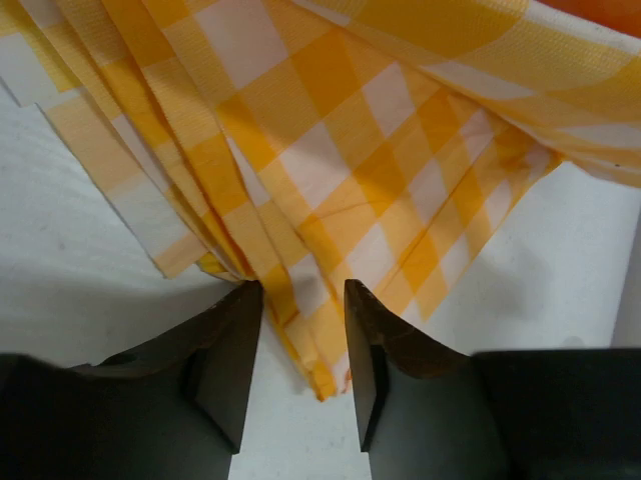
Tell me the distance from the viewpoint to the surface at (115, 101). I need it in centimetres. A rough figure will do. 11 cm.
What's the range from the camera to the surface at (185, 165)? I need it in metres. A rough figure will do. 0.12 m.
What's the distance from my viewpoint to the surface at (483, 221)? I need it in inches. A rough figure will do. 9 in.
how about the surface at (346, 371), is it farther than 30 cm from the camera No.
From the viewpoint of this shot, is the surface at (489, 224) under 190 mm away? No.
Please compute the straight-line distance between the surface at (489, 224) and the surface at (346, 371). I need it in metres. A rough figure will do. 0.13 m.
